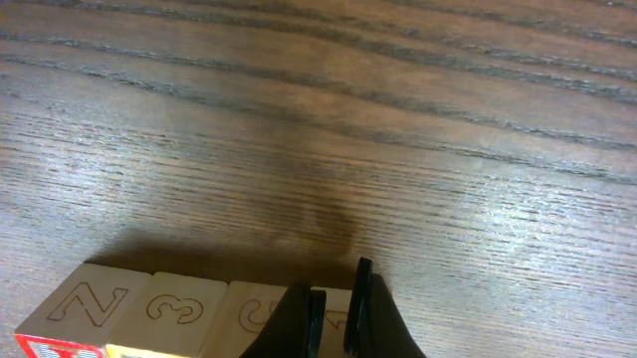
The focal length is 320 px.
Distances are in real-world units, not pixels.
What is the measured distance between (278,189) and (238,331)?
48mm

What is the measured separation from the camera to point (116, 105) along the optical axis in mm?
90

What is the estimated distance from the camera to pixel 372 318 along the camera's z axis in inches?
2.59

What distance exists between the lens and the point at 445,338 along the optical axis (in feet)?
0.41

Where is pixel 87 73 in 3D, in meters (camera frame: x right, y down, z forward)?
(-0.061, -0.028, 0.086)

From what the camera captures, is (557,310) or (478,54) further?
(557,310)

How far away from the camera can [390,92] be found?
0.08 meters

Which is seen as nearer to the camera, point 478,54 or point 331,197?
point 478,54

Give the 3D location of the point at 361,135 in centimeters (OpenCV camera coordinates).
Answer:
(1.2, -1.1, 8.6)

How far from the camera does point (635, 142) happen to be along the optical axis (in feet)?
0.26

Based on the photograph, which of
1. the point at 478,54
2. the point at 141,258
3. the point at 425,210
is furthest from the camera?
the point at 141,258

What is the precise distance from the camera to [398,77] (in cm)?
7.7

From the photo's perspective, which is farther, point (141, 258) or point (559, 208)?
point (141, 258)

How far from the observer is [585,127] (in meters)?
0.08

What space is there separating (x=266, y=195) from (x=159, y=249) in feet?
0.16

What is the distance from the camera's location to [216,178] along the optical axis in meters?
0.10

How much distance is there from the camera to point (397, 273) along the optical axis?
0.11m

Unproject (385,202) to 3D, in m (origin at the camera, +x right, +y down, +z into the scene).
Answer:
(0.021, 0.007, 0.096)

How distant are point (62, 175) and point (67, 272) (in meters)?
0.05

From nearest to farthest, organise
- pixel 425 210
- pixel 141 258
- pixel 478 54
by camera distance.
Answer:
pixel 478 54 → pixel 425 210 → pixel 141 258

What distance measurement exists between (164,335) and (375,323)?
0.07m
